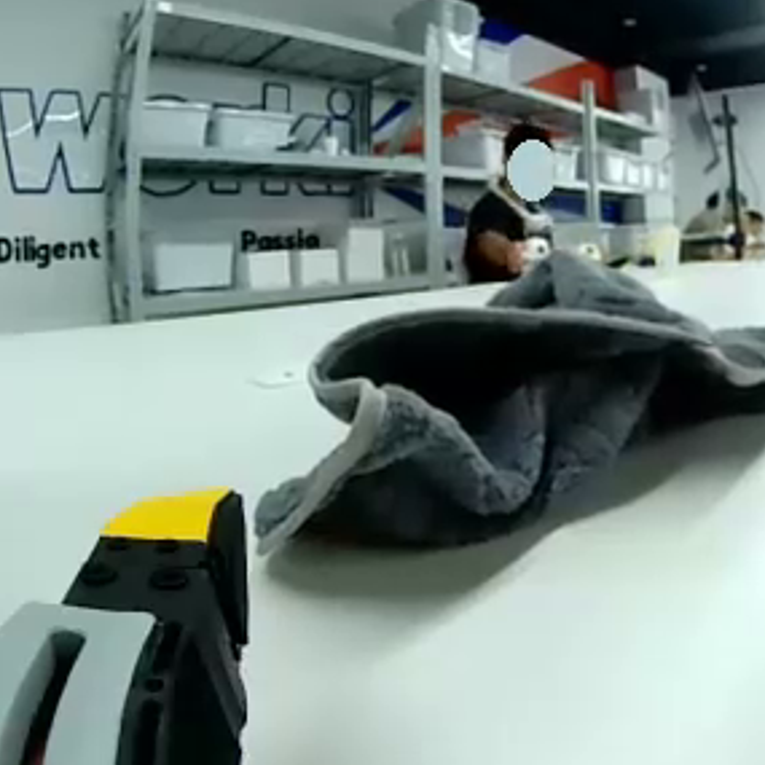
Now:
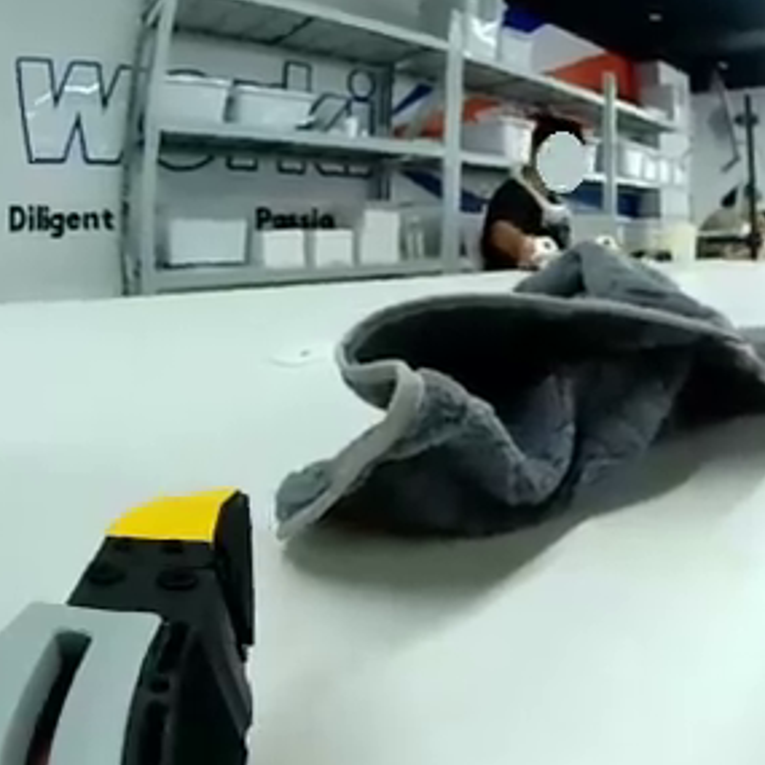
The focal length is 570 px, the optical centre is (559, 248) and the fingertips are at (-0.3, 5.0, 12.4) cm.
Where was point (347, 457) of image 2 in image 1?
[318, 474]
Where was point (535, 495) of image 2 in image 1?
[506, 504]
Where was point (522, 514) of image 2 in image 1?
[494, 523]
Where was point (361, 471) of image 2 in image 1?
[331, 486]
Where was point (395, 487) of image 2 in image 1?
[364, 500]
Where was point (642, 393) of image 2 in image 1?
[612, 399]
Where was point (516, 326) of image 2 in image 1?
[486, 339]
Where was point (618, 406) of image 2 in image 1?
[586, 414]
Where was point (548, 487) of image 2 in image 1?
[520, 496]
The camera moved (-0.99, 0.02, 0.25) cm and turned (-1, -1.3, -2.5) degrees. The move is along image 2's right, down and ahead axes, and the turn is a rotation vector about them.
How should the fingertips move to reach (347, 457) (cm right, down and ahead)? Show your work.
Same point in image 1: (318, 474)
Lens distortion: too large to triangulate
Estimated depth ≈ 15.4 cm
Right of the camera ≈ -6.4 cm
Down from the camera ≈ 6.2 cm
Offset = (right, down, depth) − fingertips = (-6.4, 6.2, 15.4) − (-0.3, 5.0, 12.4) = (-6.1, 1.2, 3.0) cm
Between the fingers? no
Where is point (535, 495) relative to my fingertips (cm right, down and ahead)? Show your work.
Same point in image 1: (506, 504)
Lens distortion: too large to triangulate
Estimated depth ≈ 18.6 cm
Right of the camera ≈ -0.9 cm
Down from the camera ≈ 8.6 cm
Offset = (right, down, depth) − fingertips = (-0.9, 8.6, 18.6) − (-0.3, 5.0, 12.4) = (-0.6, 3.6, 6.2) cm
Between the fingers? no
